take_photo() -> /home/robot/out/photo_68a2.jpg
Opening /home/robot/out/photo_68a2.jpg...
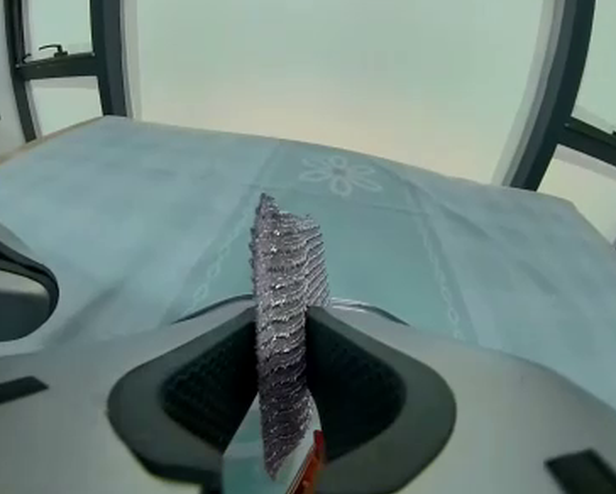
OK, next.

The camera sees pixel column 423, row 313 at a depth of 25.3 centimeters.
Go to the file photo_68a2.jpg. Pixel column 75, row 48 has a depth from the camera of 68.8 centimeters.
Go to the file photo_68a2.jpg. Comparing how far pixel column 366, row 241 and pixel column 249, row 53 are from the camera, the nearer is pixel column 366, row 241.
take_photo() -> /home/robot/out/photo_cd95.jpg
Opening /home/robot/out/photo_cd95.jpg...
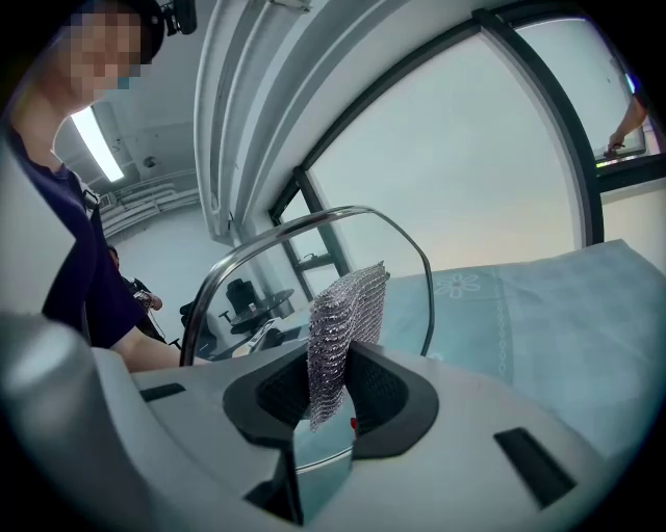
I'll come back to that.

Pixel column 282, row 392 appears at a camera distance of 6.4 centimeters.
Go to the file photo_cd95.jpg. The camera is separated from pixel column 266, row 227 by 209.7 centimeters.
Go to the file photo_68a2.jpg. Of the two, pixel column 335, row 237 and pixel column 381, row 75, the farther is pixel column 381, row 75.
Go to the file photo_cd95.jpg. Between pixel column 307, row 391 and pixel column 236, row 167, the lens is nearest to pixel column 307, row 391.
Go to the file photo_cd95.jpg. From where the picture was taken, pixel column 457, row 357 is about 21.8 centimeters away.
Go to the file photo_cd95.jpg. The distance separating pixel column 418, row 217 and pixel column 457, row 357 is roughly 84.4 centimeters.
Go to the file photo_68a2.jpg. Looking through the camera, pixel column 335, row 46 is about 65.2 centimeters away.
